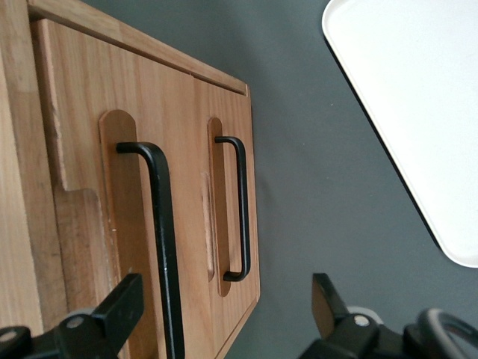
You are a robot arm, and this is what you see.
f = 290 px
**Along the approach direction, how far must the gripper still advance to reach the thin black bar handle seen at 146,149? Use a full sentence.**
The fingertips would come level with the thin black bar handle seen at 146,149 after a forward move of 3.1 centimetres.

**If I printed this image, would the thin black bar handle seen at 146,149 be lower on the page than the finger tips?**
No.

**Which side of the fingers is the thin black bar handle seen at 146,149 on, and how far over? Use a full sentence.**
Measured sideways from the fingers, the position of the thin black bar handle seen at 146,149 is 5.0 centimetres to the left.

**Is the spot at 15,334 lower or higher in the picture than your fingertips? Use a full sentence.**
In the picture, the spot at 15,334 appears lower than the fingertips.

